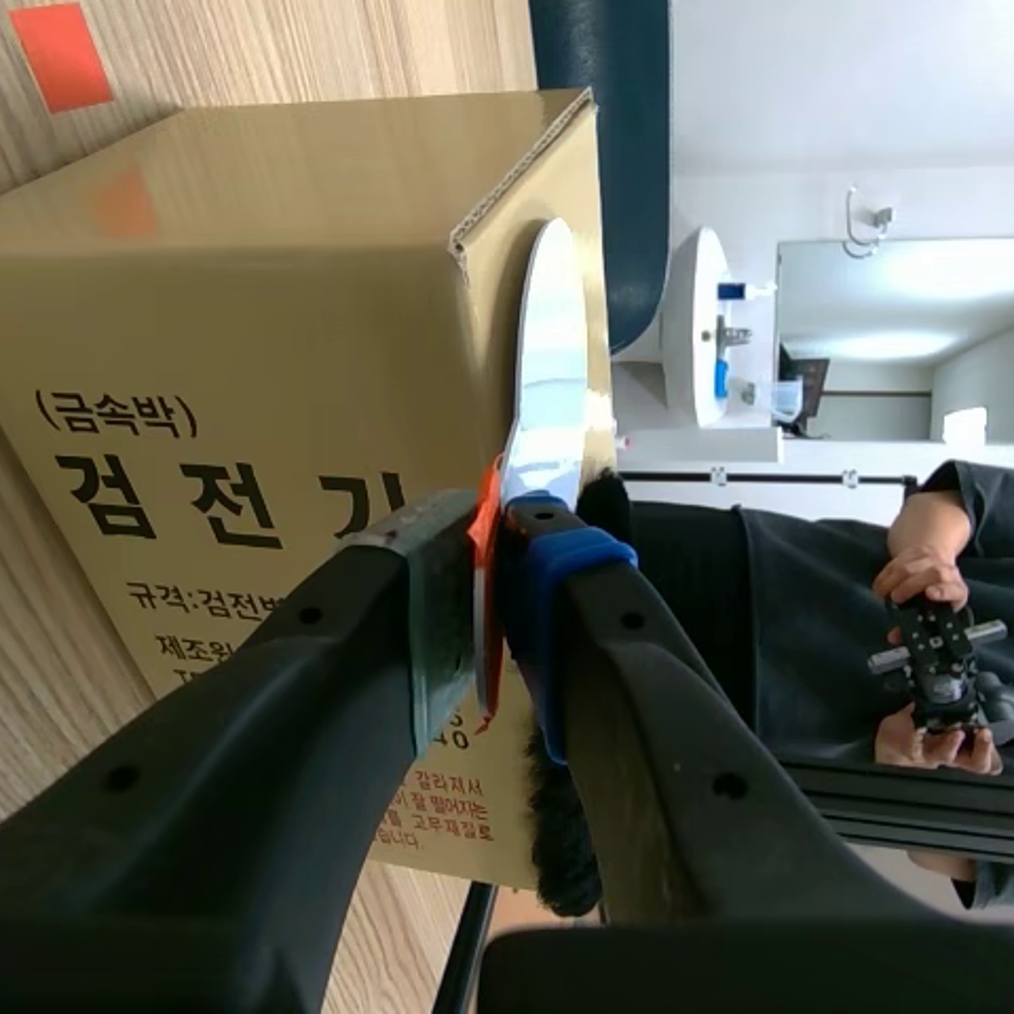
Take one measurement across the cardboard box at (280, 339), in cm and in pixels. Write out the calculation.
Physical size ≈ 13.1 cm
Edges: (27, 472), (596, 174)
Size in pixels = √((596 − 27)² + (472 − 174)²) = 642 px
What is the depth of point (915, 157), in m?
2.581
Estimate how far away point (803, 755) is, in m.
0.973
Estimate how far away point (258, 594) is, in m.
0.165
